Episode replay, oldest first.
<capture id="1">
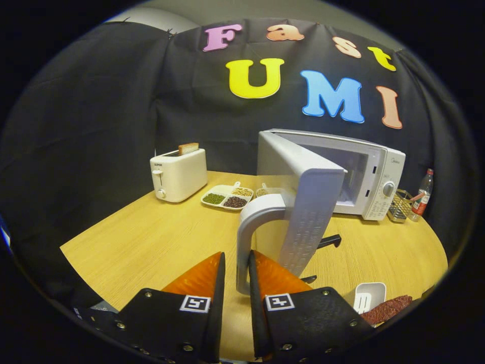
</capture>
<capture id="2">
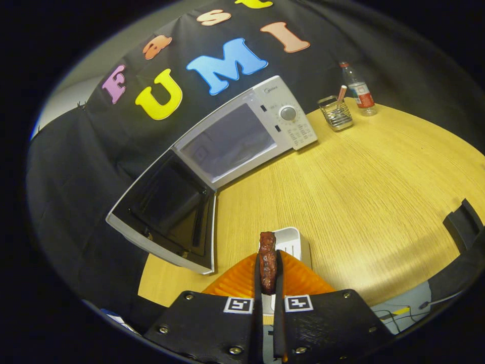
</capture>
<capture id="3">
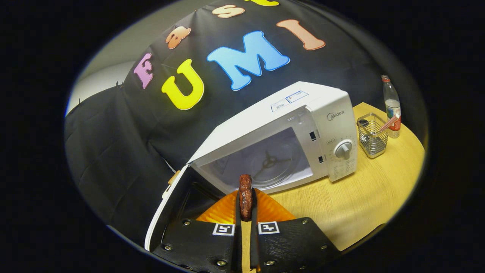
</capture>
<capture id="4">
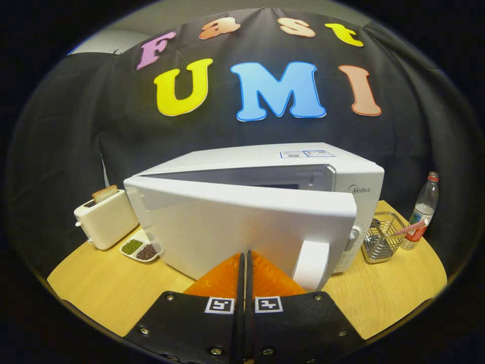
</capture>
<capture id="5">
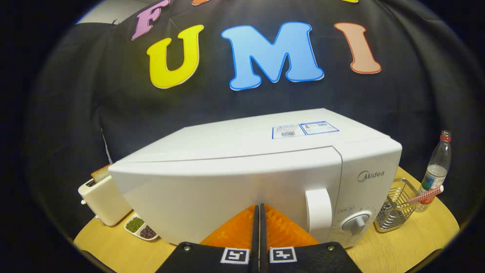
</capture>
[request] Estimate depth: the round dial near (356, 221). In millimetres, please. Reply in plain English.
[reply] About 116 mm from the camera.
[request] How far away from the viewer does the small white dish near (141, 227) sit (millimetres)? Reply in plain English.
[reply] 308 mm from the camera.
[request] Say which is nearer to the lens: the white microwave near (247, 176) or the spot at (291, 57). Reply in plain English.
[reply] The white microwave near (247, 176) is nearer the lens.
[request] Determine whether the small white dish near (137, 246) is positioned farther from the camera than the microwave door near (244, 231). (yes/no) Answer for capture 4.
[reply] yes
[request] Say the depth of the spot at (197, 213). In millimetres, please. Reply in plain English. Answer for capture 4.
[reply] Somewhere near 152 mm.
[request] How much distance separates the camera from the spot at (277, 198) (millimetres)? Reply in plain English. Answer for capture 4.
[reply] 119 mm or so.
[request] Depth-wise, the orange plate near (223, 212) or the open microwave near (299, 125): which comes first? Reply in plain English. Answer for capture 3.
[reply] It's the orange plate.
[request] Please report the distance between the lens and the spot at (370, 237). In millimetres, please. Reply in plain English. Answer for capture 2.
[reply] About 162 mm.
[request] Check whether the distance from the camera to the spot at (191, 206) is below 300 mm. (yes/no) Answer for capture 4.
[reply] yes
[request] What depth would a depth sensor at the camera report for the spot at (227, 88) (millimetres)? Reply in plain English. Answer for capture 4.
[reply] About 555 mm.
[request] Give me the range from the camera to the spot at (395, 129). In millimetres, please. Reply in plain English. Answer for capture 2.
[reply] That's 250 mm.
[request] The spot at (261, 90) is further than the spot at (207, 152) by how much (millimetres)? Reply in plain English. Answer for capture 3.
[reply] Roughly 297 mm farther from the camera.
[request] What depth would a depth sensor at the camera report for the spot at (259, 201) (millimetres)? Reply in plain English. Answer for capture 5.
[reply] It's 129 mm away.
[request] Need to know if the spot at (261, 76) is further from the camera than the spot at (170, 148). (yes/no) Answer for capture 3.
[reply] no
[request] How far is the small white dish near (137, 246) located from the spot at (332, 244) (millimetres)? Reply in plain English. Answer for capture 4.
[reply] Around 490 mm.
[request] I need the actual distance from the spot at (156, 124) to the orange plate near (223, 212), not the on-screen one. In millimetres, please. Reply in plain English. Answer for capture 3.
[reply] 929 mm or so.
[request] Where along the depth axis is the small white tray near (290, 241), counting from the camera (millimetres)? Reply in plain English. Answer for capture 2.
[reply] I'd say 241 mm.
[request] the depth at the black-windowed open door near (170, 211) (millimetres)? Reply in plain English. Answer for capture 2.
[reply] It's 306 mm away.
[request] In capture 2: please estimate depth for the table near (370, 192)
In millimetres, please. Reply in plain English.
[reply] Roughly 211 mm from the viewpoint.
